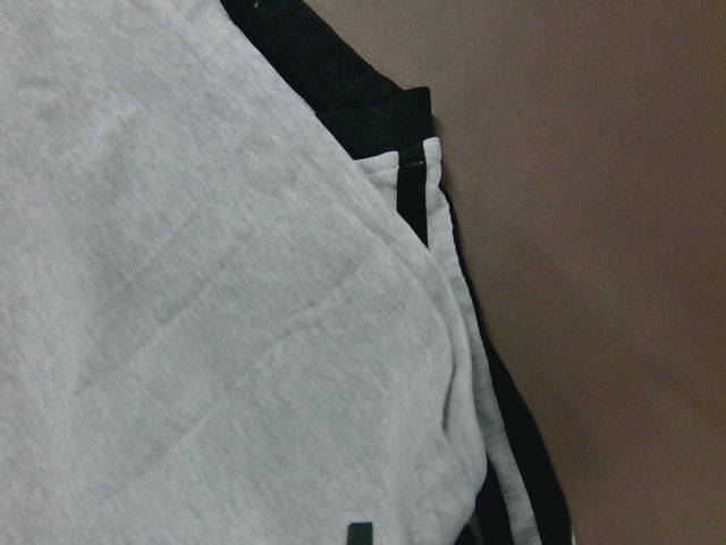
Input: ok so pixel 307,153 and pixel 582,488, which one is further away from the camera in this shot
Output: pixel 307,153
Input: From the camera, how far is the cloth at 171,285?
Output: about 21.9 cm
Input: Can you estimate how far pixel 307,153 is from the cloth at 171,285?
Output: about 7.9 cm
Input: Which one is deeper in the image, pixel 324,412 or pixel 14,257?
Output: pixel 14,257
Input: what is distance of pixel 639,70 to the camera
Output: about 19.2 cm
